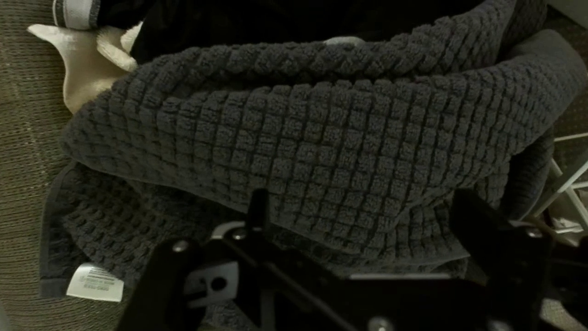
the surface at <471, 83> depth from viewpoint = 20.7 cm
the surface at <70, 262> behind the surface at <419, 66> (depth) = 8.8 cm
larger camera distance the surface at <302, 303> or the surface at <120, 133> = the surface at <120, 133>
Euclidean the surface at <257, 163>–the surface at <362, 185> = 6.9 cm
